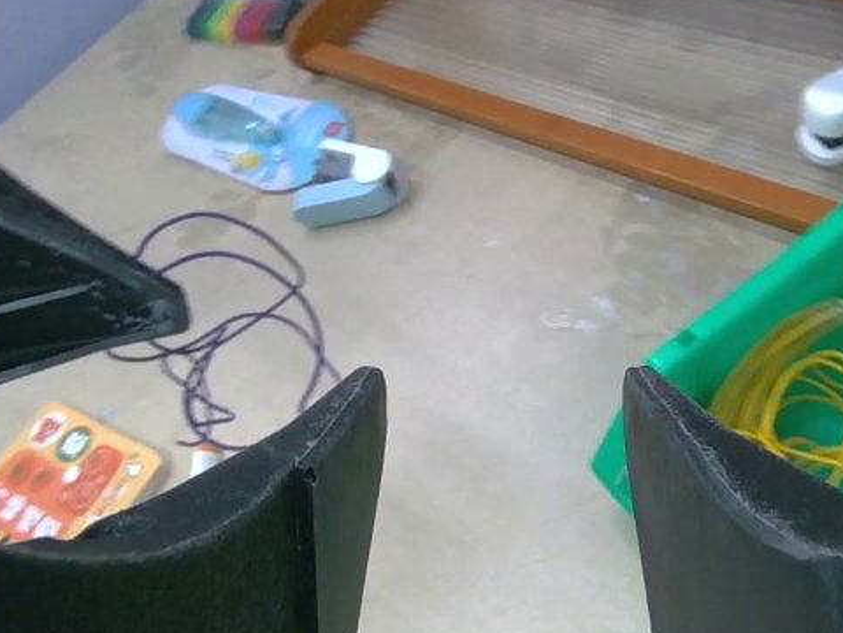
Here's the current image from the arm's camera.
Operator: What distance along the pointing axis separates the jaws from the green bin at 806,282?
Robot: about 11.8 centimetres
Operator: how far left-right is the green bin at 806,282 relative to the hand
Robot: 12.2 centimetres to the right
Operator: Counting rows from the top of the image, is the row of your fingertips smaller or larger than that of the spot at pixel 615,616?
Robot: smaller
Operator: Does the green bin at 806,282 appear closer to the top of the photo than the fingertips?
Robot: yes
